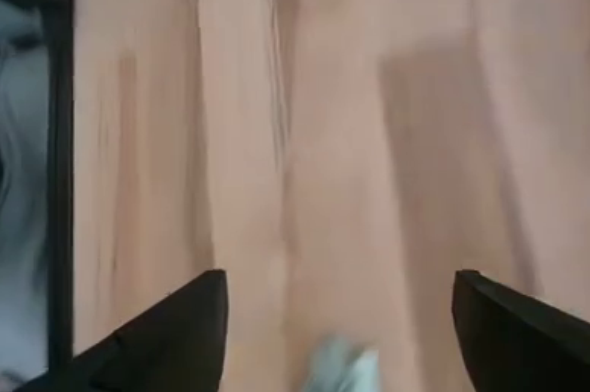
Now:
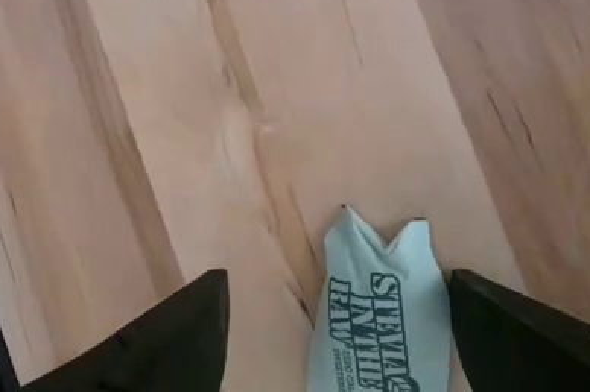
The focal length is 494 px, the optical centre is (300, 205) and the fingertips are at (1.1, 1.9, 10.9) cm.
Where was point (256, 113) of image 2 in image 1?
[295, 260]
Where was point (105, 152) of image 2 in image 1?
[191, 257]
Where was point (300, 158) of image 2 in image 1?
[314, 297]
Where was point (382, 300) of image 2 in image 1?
out of view
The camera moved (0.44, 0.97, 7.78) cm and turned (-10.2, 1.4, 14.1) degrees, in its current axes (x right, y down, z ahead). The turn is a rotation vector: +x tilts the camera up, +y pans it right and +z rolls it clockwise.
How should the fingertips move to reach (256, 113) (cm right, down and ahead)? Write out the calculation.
In image 1: (295, 260)
Lens distortion: small
Corrected for the turn = (295, 260) rotated by (10.2, -1.4, -14.1) degrees = (286, 174)
Parallax in y = 174 − 113 = 61 px
Pixels from centre = 174 − 205 = -31 px
Depth = (focal length × move down − pixels from centre × move ahead) / parallax = (494 × 0.97 − (-31) × 7.78) / 61 = (479.18 − (-241.18)) / 61 = 720.36 / 61 = 11.8 cm
Right of the camera = (x − centre x) × depth / focal length = (256 − 300) × 11.8 / 494 = -1.1 cm
Down from the camera = (y − centre y) × depth / focal length = (113 − 205) × 11.8 / 494 = -2.2 cm
From the fingertips = (right, down, depth) − fingertips = (-1.1, -2.2, 11.8) − (1.1, 1.9, 10.9) = (-2.2, -4.1, 0.9) cm
Would closing now pinch that exact spot? no
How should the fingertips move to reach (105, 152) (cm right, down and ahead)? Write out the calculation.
In image 1: (191, 257)
Lens distortion: small
Corrected for the turn = (191, 257) rotated by (10.2, -1.4, -14.1) degrees = (184, 196)
Parallax in x = 184 − 105 = 79 px
Pixels from centre = 184 − 300 = -116 px
Depth = (focal length × move right − pixels from centre × move ahead) / parallax = (494 × 0.44 − (-116) × 7.78) / 79 = (217.36 − (-902.48)) / 79 = 1119.84 / 79 = 14.2 cm
Right of the camera = (x − centre x) × depth / focal length = (105 − 300) × 14.2 / 494 = -5.6 cm
Down from the camera = (y − centre y) × depth / focal length = (152 − 205) × 14.2 / 494 = -1.5 cm
From the fingertips = (right, down, depth) − fingertips = (-5.6, -1.5, 14.2) − (1.1, 1.9, 10.9) = (-6.7, -3.4, 3.3) cm
Would closing now pinch that exact spot? no
